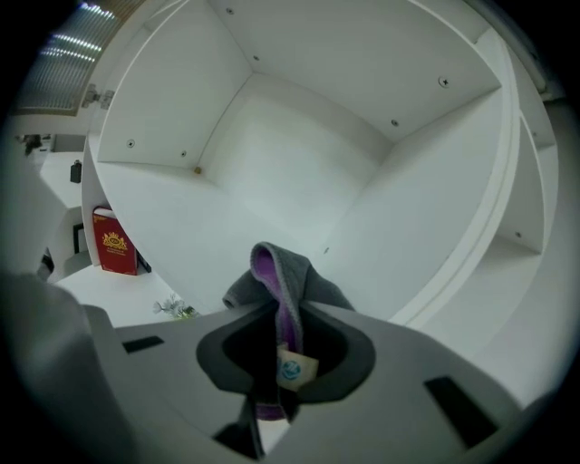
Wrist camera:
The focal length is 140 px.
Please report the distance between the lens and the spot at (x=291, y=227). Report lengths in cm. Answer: 30.7 centimeters
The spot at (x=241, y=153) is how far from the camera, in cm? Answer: 28.3 centimeters
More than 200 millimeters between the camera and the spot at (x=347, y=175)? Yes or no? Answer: yes
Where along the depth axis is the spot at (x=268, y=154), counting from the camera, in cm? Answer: 27.7 centimeters
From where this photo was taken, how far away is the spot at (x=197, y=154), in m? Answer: 0.280 meters
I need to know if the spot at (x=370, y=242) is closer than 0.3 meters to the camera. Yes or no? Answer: yes
